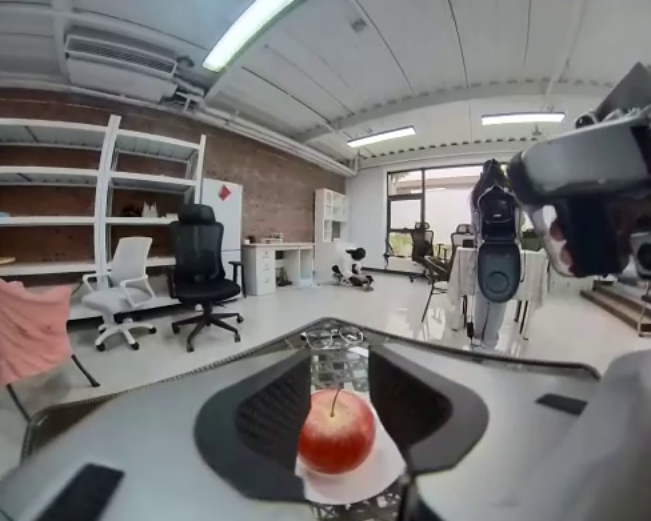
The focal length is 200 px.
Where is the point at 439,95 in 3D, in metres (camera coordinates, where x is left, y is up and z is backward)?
(-1.331, 1.947, -1.725)

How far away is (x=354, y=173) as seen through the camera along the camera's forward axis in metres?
4.248

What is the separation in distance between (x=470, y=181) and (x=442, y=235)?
4.032 ft

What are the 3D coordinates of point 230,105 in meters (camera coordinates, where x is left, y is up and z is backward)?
(1.307, 2.064, -2.142)

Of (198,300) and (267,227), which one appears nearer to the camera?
(198,300)

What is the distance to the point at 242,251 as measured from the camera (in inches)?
102.10

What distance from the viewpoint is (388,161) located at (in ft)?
12.741

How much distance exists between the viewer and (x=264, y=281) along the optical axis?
8.369 ft

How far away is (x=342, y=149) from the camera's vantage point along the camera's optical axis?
3.723m

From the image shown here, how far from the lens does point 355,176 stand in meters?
4.468

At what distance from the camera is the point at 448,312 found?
6.481ft

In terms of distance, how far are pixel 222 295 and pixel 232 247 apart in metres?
0.972

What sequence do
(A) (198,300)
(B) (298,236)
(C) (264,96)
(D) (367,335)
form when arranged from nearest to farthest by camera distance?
(D) (367,335) < (A) (198,300) < (C) (264,96) < (B) (298,236)

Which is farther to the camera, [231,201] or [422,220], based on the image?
[422,220]

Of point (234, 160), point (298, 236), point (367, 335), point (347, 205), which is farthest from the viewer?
point (347, 205)

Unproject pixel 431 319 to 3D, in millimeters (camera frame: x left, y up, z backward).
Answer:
(-1067, -605, -1851)

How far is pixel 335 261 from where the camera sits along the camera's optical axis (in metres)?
3.466

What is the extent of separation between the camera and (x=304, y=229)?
3.733m

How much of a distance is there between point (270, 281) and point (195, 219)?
4.355 ft

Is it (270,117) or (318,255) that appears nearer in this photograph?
(270,117)

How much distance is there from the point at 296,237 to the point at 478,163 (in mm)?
3800

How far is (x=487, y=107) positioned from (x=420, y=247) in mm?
2615

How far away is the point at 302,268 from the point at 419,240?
2340mm
